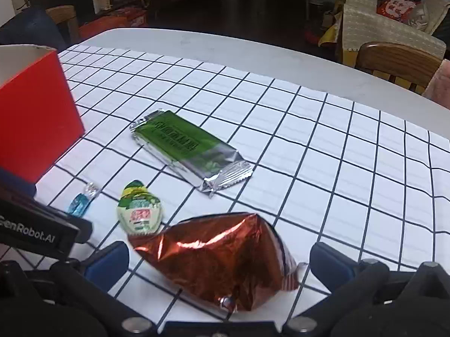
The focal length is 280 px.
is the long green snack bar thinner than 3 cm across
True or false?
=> false
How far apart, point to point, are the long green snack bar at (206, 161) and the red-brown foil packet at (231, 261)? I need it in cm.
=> Measured point to point, the long green snack bar at (206, 161) and the red-brown foil packet at (231, 261) are 12.1 cm apart.
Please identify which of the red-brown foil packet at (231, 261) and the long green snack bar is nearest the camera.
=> Of the red-brown foil packet at (231, 261) and the long green snack bar, the one in front from the camera's view is the red-brown foil packet.
